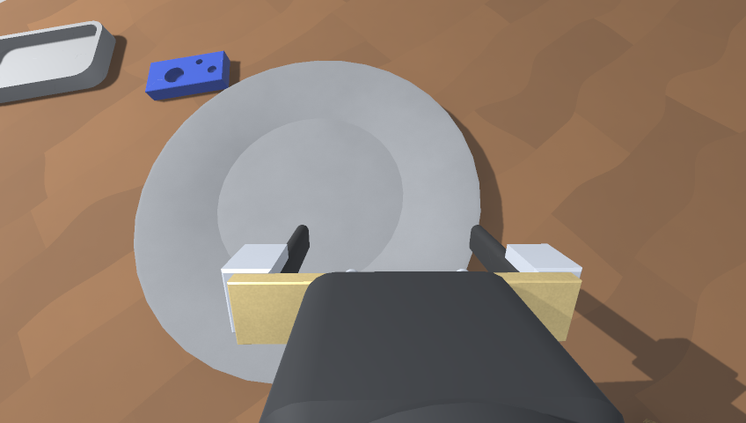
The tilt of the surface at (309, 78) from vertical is 77°.
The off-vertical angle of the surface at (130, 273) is 90°.
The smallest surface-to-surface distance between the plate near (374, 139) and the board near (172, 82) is 1 inch.
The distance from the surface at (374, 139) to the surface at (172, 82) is 8 inches.
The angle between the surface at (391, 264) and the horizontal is 17°.
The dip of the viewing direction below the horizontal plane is 68°.
